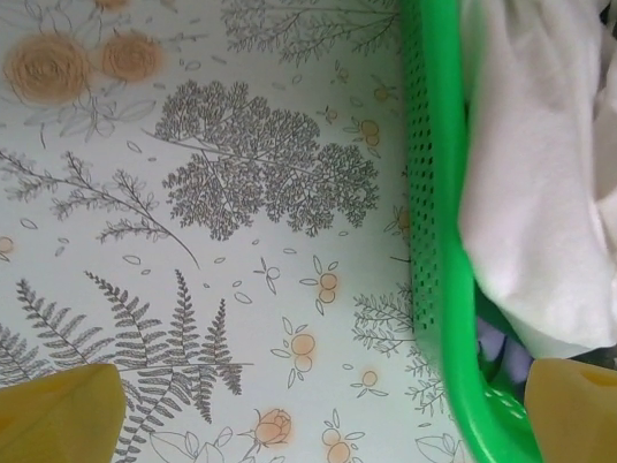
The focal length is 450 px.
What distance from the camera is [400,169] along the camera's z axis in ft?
0.898

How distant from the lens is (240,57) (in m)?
0.258

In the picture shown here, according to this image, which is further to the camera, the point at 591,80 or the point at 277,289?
the point at 277,289

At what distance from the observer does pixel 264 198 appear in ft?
0.823

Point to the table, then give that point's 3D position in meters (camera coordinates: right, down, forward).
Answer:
(173, 169), at (-0.073, -0.033, 0.241)

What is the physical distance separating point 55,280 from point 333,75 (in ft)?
0.623

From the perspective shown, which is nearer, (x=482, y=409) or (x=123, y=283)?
(x=482, y=409)

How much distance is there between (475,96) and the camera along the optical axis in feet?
0.544

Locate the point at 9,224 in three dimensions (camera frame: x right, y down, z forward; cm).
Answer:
(-14.6, -0.4, 21.9)

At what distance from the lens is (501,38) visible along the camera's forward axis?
167mm

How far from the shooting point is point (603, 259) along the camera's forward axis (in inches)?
6.33

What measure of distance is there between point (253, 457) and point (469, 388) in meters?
0.126

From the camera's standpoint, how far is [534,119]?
15.7 cm

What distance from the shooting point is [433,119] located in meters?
0.173

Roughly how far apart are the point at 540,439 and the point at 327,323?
0.166 m

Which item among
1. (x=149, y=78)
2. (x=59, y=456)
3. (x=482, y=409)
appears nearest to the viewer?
(x=59, y=456)

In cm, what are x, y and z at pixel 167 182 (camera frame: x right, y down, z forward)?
(-7.5, -2.6, 23.9)

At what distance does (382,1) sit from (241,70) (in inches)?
4.28
